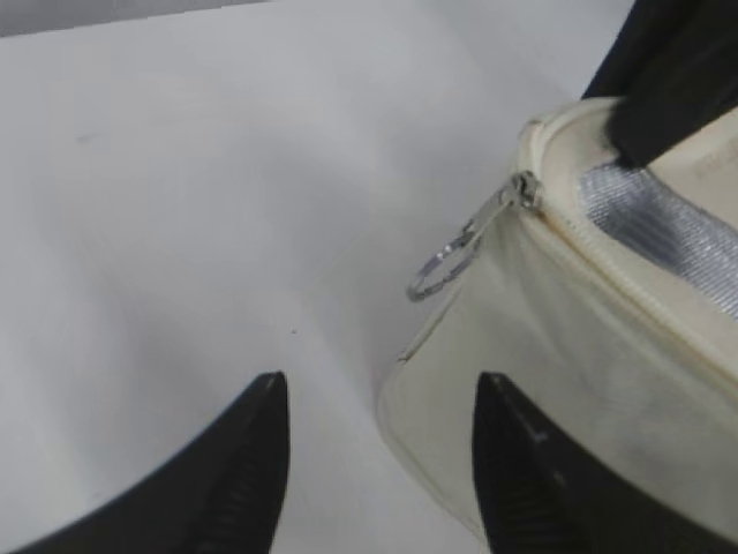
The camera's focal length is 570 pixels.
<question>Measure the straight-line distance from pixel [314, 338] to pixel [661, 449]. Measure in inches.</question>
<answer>about 6.3 in</answer>
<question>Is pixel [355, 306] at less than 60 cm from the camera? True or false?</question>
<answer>true</answer>
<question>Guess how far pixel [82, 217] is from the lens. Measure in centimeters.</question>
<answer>about 26.8 cm</answer>
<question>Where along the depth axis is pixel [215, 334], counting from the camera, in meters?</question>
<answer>about 0.251 m</answer>
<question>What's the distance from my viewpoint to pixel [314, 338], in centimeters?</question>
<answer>about 26.3 cm</answer>
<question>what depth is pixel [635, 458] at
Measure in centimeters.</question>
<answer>about 14.1 cm</answer>
